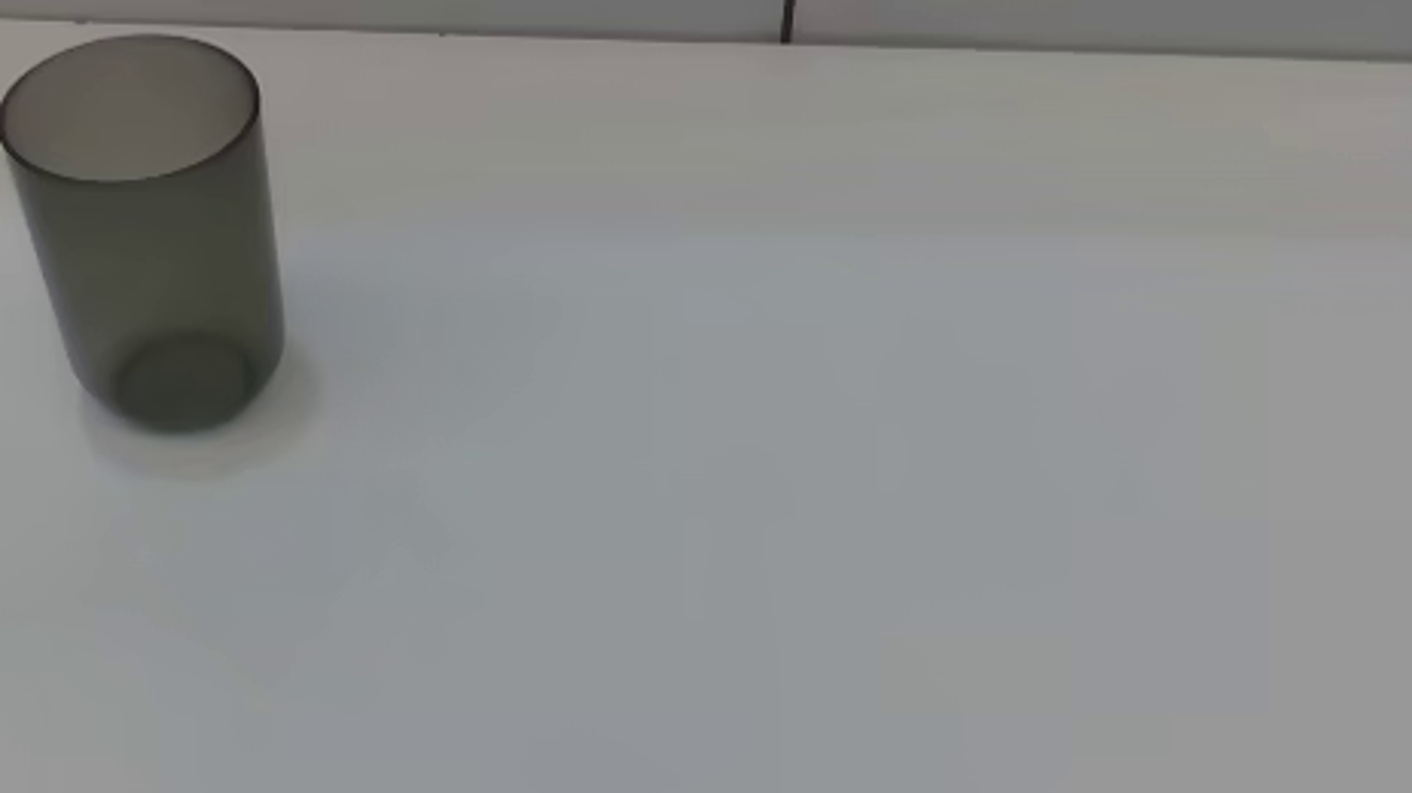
(1) How long is the dark grey cup physically?
Solution: 4.2 inches.
(2) Tell me the distance from the camera to the dark grey cup.
Solution: 20.0 inches.
(3) How wide is the dark grey cup from the gripper's point of view?
Solution: 2.4 inches.
